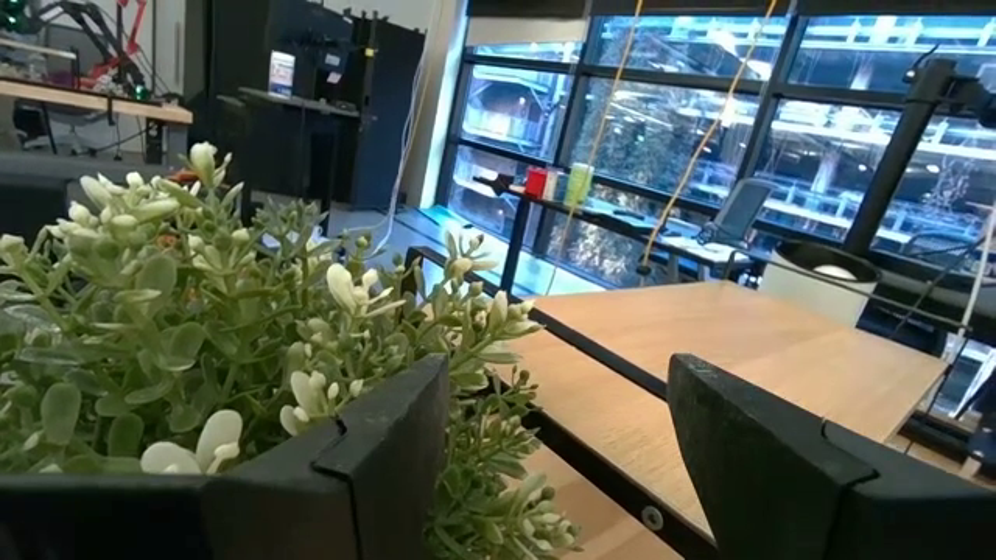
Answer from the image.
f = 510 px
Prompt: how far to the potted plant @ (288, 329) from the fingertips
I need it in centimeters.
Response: Approximately 6 centimeters

